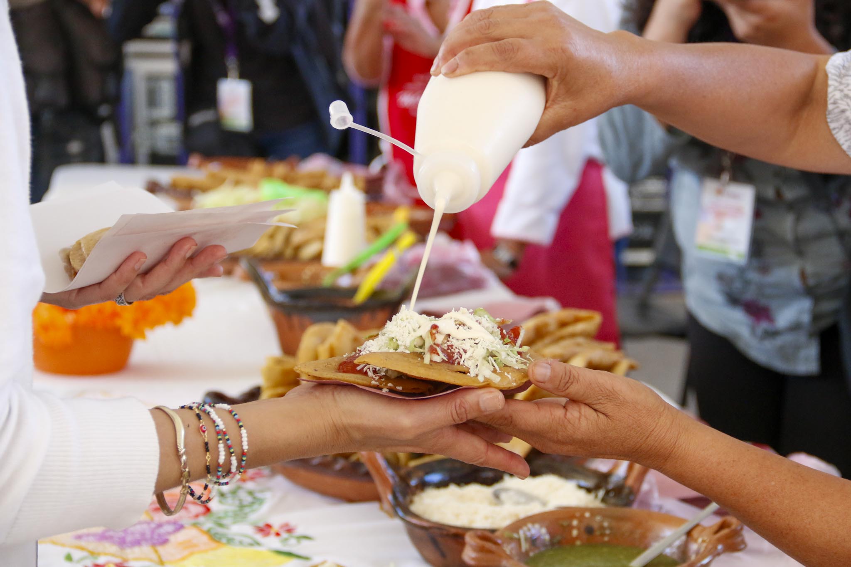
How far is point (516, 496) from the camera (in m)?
1.359
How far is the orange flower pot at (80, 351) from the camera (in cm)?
164.8
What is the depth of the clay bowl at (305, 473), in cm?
140.1
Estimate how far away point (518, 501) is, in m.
1.346
